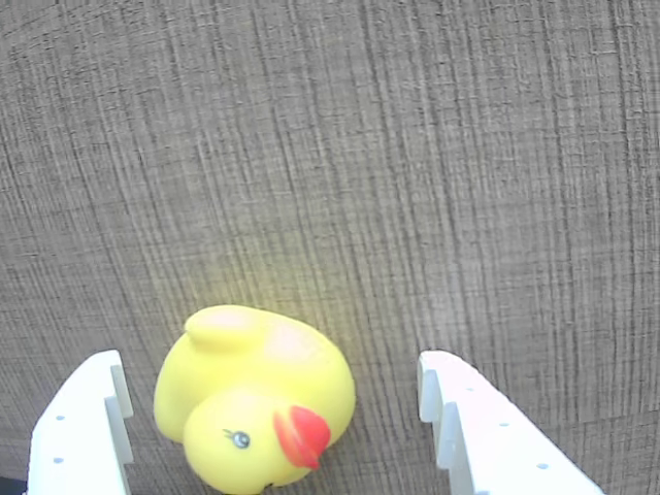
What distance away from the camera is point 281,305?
102 mm

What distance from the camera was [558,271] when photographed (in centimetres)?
9.5

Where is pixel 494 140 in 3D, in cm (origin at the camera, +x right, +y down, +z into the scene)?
(2.0, -1.6, 8.7)

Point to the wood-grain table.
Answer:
(413, 154)

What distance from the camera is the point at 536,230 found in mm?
93

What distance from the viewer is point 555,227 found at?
0.302 feet

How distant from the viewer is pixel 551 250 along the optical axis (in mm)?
94

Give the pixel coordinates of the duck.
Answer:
(253,396)

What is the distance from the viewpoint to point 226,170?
93 mm

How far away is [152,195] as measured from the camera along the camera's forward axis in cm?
9.6

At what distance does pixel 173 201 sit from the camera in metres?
0.10

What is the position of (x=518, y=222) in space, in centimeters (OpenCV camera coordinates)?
(2.5, -0.4, 9.2)

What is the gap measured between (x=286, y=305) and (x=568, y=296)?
0.169ft
